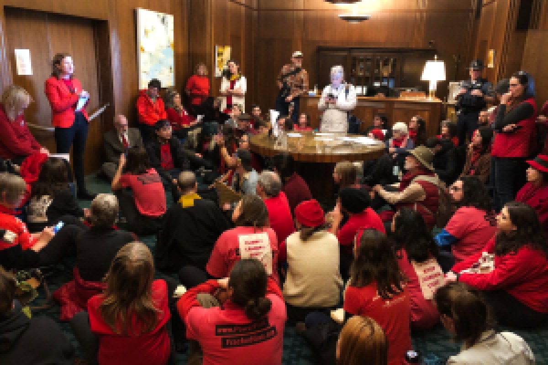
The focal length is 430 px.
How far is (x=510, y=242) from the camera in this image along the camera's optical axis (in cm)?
246

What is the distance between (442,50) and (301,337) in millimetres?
7604

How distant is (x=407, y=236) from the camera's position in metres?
2.51

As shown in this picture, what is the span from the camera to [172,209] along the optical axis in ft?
9.88

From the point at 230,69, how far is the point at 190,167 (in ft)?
7.32

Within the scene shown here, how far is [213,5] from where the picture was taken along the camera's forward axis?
745 cm

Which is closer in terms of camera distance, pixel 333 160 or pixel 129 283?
pixel 129 283

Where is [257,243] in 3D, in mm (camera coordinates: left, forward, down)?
(94, 2393, 343)

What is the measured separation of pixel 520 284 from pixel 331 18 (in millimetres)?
7543

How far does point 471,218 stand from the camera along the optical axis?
287 cm

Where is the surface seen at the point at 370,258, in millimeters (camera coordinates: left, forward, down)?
(-447, 1981, 352)

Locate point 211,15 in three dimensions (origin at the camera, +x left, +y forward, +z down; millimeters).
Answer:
(1095, 7426, -2911)

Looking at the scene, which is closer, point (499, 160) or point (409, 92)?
point (499, 160)

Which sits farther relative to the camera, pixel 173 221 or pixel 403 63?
pixel 403 63

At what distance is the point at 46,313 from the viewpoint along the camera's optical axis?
8.80 feet

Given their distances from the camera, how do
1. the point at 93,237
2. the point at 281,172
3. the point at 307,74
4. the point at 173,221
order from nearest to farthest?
the point at 93,237 < the point at 173,221 < the point at 281,172 < the point at 307,74

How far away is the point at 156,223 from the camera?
12.5ft

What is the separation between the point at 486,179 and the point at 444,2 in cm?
520

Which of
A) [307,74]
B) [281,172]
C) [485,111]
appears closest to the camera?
[281,172]

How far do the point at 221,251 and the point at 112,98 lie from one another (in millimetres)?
4185

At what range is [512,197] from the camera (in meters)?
4.03

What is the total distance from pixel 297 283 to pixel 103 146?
4405 mm

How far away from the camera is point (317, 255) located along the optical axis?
2451 millimetres
